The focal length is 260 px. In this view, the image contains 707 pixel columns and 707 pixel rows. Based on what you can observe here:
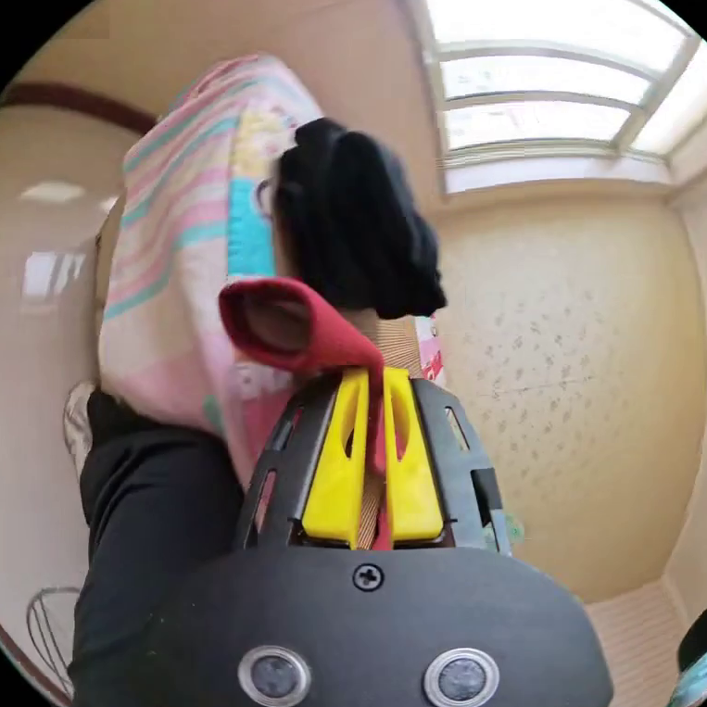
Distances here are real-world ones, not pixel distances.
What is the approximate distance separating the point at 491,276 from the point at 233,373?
1876 mm

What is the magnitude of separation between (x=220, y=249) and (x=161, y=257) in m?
0.077

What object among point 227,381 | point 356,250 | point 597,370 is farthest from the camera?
point 597,370

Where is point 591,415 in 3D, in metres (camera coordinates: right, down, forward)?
(1.746, 0.430, 1.377)

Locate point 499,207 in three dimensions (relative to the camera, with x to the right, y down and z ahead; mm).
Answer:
(1057, -1118, 1588)

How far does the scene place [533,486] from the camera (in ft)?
5.020

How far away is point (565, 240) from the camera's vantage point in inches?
55.95

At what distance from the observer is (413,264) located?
0.284 metres

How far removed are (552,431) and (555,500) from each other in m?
0.617

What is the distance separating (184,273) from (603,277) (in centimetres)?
232.6

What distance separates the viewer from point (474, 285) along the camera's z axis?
169.2cm

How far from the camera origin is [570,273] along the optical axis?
1.427 metres

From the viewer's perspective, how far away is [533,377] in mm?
1555

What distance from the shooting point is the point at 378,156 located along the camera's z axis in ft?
0.761

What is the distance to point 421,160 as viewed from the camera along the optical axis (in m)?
1.153

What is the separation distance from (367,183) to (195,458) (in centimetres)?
32.7

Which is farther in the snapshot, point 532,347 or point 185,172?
point 532,347

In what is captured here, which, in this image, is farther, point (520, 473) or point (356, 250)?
point (520, 473)

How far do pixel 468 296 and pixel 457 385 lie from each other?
2.122 ft

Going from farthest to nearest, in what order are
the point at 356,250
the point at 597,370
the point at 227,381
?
1. the point at 597,370
2. the point at 356,250
3. the point at 227,381

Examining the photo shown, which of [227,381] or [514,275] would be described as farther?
[514,275]

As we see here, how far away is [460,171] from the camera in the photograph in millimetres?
1357

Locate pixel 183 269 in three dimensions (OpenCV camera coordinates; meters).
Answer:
(-0.163, -0.081, 0.214)
